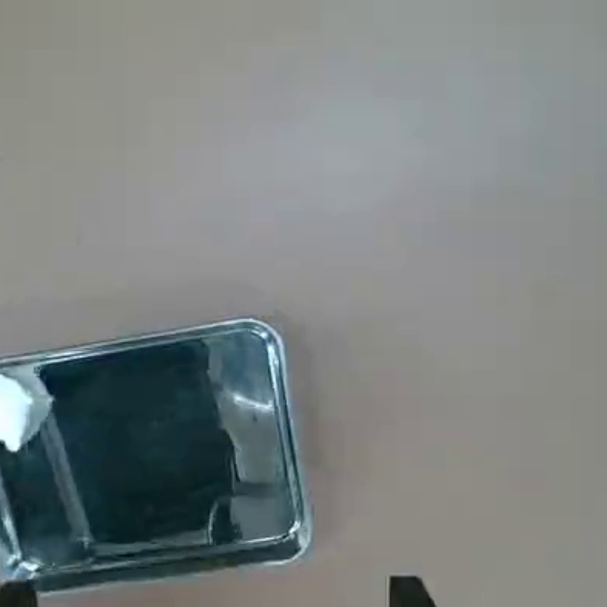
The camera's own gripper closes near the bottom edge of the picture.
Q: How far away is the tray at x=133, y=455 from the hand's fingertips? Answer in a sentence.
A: The tray lies roughly 34 centimetres from the fingertips.
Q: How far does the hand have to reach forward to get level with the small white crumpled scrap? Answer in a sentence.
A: Moving straight along its axis, the tool tip reaches the level of the small white crumpled scrap after 32 centimetres.
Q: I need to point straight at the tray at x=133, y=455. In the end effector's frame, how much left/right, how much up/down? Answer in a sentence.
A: To line the gripper up with the tray at x=133, y=455 in its own frame, it should move 9 centimetres to the left and 5 centimetres down.
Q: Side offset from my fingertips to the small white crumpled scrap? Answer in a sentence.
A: Laterally, the small white crumpled scrap lies away from the gripper tips by 19 centimetres to the left.
